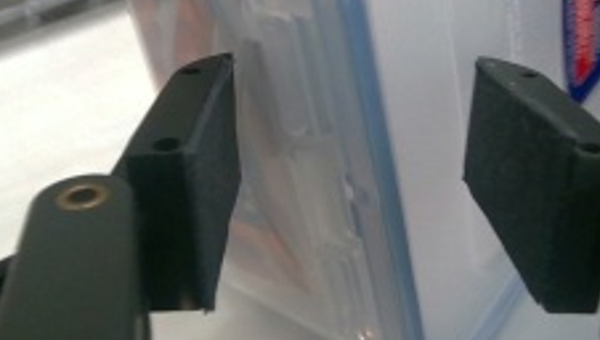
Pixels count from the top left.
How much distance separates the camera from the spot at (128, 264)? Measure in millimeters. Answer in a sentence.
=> The spot at (128, 264) lies at roughly 65 mm from the camera.
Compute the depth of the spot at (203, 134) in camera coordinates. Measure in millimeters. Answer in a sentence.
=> Along the camera's viewing axis, the spot at (203, 134) is 89 mm out.
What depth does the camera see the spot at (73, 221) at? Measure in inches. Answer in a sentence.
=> The spot at (73, 221) appears at a camera distance of 2.8 in.
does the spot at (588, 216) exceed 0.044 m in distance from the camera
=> Yep
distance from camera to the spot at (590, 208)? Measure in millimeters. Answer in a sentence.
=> Looking through the camera, the spot at (590, 208) is about 81 mm away.
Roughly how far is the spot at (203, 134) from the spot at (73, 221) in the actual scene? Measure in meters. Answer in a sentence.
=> A string stretched from the spot at (203, 134) to the spot at (73, 221) would measure 0.024 m.
